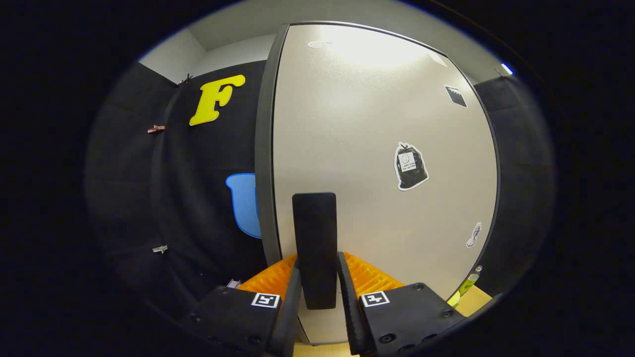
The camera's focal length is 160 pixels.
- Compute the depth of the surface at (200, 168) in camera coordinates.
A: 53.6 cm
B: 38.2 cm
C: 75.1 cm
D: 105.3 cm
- A
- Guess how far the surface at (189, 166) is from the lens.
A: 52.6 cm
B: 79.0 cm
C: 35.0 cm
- A
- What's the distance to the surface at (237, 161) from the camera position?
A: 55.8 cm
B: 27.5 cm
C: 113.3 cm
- A
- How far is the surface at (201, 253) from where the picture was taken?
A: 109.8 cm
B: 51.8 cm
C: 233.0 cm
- B
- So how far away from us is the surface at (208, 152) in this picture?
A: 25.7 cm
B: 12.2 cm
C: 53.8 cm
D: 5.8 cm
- C
